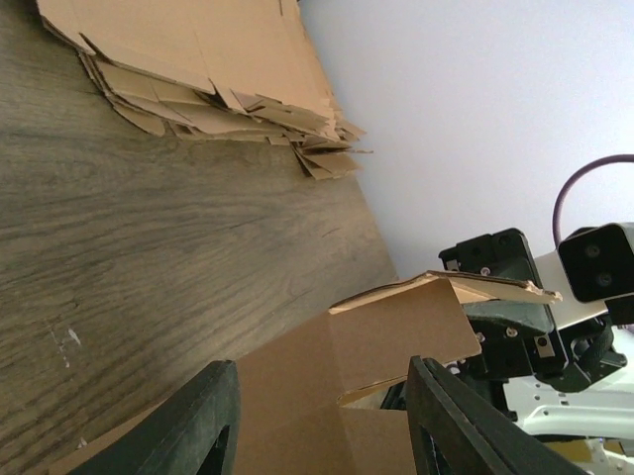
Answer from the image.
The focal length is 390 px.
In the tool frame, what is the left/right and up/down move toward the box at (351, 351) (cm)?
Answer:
1.1 to the right and 2.8 down
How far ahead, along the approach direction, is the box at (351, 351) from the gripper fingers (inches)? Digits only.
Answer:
1.7
